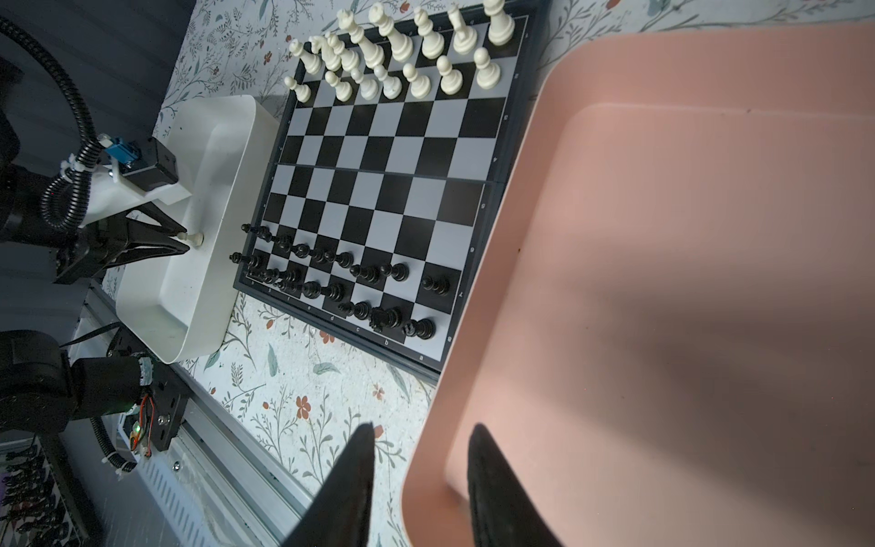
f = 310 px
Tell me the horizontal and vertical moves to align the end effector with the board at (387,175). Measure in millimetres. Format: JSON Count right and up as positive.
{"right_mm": -24, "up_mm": 39}

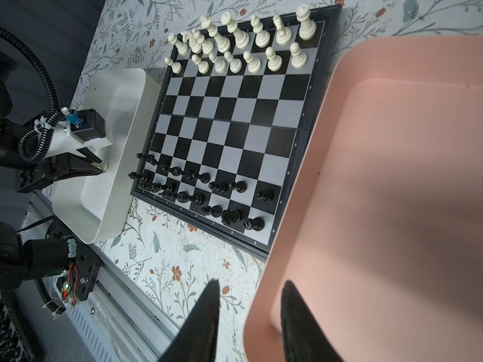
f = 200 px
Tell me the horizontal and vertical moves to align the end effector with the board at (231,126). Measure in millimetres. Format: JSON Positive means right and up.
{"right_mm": -20, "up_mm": 28}

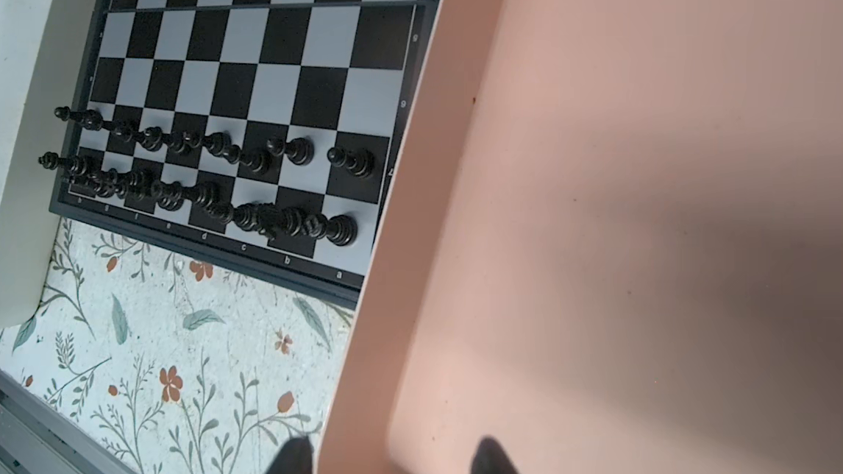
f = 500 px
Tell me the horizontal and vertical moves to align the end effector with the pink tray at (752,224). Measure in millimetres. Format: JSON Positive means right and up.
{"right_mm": 120, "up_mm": 4}

